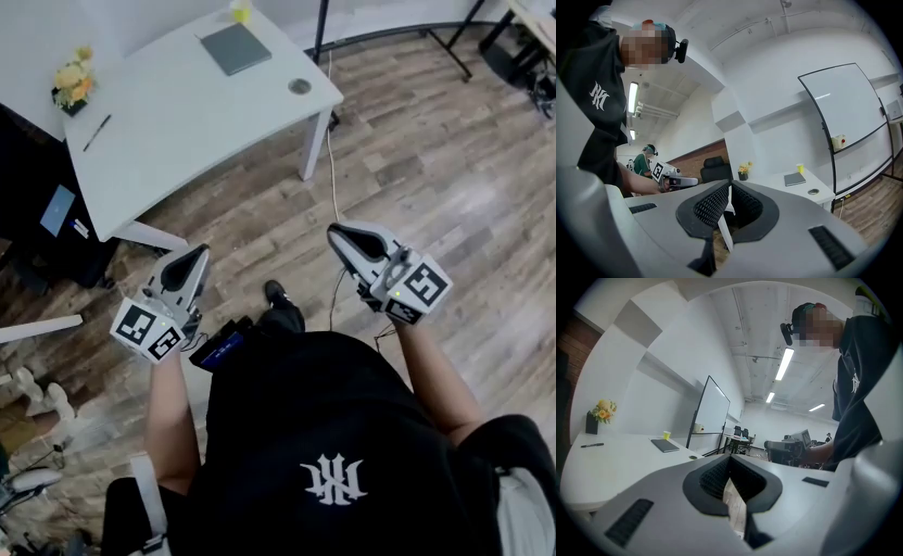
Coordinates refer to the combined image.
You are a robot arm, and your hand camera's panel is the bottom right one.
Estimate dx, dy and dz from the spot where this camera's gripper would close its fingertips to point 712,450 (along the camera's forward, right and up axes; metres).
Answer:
(2.345, -0.522, -1.096)

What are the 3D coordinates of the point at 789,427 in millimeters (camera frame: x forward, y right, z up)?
(4550, 3886, -783)

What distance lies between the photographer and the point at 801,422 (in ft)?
14.473

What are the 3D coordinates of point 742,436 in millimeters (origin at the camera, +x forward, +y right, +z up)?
(4020, 663, -1079)

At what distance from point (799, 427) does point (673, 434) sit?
640.9 cm

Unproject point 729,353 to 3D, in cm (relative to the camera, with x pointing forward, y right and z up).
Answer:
(195.3, 0.4, 171.2)

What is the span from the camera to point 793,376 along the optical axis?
2.475 metres

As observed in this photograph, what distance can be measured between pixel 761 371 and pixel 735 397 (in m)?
1.446

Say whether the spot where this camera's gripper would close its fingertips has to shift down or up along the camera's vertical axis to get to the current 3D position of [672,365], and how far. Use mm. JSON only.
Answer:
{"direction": "up", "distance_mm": 597}

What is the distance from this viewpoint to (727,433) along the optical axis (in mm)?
2675

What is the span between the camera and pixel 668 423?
3.157 feet

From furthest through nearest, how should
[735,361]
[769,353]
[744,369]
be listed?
[744,369]
[735,361]
[769,353]

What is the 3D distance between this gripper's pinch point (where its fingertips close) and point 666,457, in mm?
533

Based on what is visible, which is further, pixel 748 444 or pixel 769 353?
pixel 748 444

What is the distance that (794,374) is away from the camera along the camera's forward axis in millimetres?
2360

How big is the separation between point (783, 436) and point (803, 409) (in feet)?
7.231

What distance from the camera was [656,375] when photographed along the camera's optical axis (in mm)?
680

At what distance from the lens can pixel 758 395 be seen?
182.23 inches

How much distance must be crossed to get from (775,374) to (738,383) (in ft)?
5.102

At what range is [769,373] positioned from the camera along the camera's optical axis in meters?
2.793

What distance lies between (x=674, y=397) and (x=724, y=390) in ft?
4.690

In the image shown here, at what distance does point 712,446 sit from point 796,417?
18.005 feet

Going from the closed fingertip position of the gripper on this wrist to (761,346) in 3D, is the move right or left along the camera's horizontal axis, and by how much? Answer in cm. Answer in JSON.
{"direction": "right", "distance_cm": 84.7}

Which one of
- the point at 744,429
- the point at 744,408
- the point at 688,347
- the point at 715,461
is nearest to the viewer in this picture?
the point at 715,461

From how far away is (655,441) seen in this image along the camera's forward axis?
1.665 feet

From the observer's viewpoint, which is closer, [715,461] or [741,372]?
[715,461]

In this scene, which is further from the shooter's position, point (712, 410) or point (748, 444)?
point (748, 444)
